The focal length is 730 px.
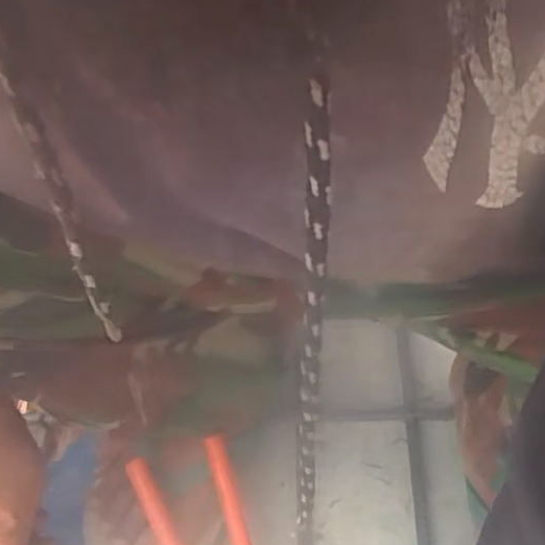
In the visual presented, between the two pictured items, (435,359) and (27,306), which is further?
(435,359)

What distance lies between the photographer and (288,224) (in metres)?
0.26

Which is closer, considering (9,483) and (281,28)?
(281,28)

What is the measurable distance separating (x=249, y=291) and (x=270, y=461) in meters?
0.27

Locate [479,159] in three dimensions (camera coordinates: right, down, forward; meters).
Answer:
(0.055, -0.030, 0.193)

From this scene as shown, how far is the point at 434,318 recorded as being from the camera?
16.61 inches

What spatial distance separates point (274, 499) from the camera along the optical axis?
631 mm

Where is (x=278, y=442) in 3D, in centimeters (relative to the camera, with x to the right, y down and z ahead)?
(0.5, 15.6, 65.7)

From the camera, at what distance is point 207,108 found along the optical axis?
0.24 m

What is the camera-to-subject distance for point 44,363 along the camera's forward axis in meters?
0.46

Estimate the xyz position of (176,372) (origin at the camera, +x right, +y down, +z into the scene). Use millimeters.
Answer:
(-71, 75, 547)

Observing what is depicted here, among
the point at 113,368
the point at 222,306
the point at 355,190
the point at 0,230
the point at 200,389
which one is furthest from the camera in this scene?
the point at 200,389

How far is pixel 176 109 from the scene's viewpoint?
238 mm

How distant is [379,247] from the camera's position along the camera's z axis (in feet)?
0.80

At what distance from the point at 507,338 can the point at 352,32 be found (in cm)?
21.4

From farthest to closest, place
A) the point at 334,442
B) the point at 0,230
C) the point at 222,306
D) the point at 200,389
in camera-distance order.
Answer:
the point at 334,442 → the point at 200,389 → the point at 222,306 → the point at 0,230

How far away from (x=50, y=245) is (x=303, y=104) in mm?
150

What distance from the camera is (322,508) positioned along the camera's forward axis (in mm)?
607

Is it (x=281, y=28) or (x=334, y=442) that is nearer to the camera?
(x=281, y=28)

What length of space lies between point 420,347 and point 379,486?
0.495ft

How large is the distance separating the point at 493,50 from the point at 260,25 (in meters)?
0.07

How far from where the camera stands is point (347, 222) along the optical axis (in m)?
0.25

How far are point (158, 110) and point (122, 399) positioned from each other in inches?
12.34
